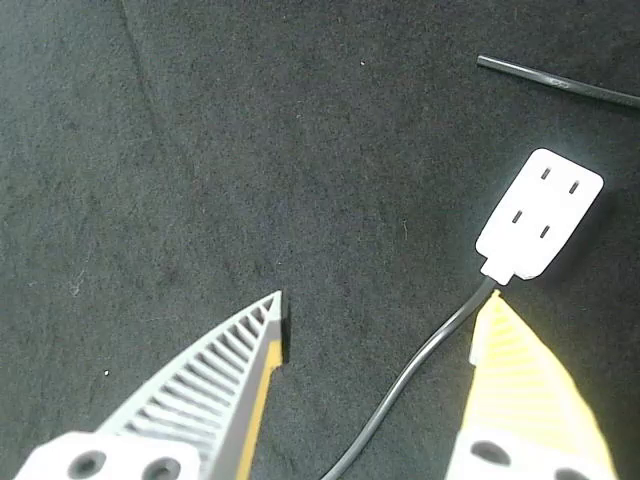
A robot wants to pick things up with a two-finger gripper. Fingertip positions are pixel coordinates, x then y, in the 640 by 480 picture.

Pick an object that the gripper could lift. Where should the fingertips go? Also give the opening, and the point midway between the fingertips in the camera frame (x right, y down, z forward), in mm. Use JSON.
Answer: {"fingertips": [[473, 196], [583, 257]], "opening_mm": 52, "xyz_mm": [98, -3, 205]}

